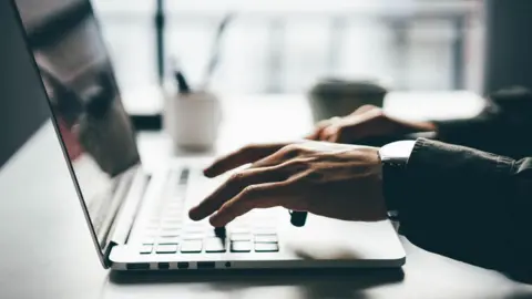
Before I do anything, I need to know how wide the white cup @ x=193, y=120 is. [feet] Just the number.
0.3
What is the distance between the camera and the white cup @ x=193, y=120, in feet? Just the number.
5.5
